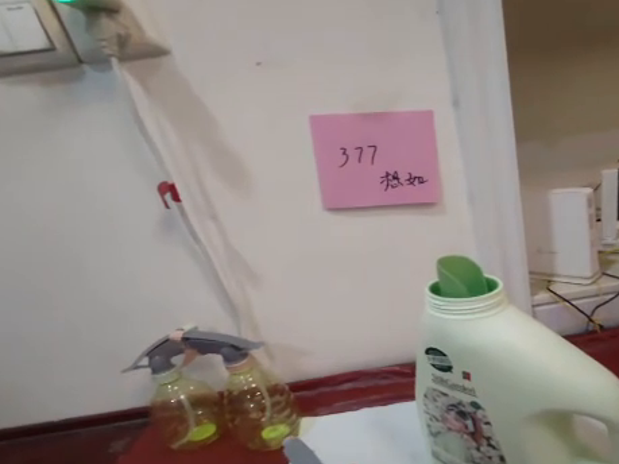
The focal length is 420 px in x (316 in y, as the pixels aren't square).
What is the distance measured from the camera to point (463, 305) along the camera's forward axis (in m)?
0.275

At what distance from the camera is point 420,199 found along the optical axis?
49.8cm

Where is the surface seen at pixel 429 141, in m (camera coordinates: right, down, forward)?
(0.140, -0.137, 0.479)

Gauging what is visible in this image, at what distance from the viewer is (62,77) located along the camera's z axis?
1.647ft

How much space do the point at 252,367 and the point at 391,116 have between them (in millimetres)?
396

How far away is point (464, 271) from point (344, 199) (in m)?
0.250

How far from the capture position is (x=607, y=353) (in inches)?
19.58

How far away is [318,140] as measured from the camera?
0.490m

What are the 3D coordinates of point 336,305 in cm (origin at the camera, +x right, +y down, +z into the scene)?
(3.8, 12.9, 56.1)

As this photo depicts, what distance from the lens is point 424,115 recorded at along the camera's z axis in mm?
471

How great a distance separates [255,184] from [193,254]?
0.137 m

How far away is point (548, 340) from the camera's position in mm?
253

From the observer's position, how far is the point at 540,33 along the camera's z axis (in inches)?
27.21

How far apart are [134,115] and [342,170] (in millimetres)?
221

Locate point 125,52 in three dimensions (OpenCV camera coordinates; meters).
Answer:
(-0.172, -0.230, 0.482)

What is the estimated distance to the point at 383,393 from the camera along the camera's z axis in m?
0.521
